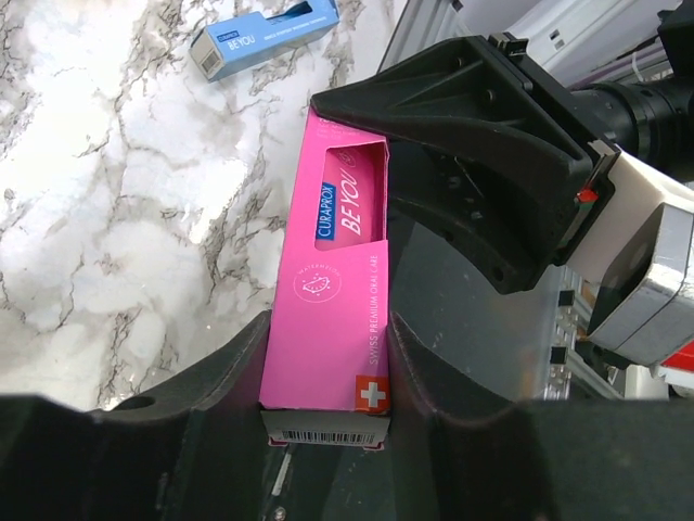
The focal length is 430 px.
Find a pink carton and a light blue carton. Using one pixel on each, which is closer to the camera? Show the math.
Pink carton: pixel (326, 385), depth: about 11.7 cm
Light blue carton: pixel (230, 46), depth: about 35.8 cm
Compare the depths: 11.7 < 35.8
Answer: pink carton
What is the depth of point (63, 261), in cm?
29.5
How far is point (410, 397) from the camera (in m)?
0.074
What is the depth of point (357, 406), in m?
0.113
